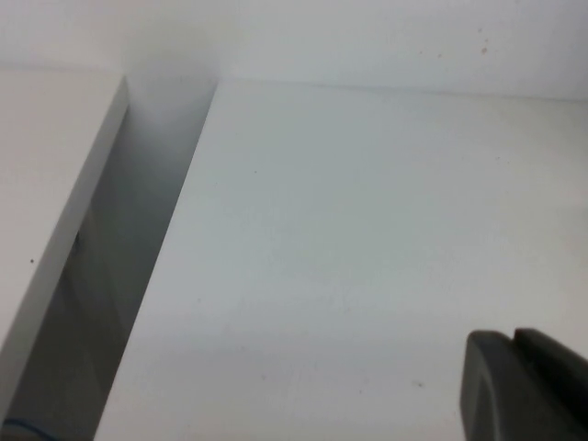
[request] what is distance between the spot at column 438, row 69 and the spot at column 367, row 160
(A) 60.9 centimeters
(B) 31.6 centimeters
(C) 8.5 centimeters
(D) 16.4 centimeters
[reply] (D)
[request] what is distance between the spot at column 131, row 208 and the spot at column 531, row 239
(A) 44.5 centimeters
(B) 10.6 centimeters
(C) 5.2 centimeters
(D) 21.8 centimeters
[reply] (A)
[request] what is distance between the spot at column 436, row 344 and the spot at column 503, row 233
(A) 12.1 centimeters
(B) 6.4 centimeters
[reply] (A)
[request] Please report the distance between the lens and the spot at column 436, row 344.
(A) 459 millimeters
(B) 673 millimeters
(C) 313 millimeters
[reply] (C)
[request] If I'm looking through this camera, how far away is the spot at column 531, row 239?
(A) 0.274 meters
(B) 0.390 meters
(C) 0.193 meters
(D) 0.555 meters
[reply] (B)
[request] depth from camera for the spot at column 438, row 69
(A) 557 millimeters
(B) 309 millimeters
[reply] (A)
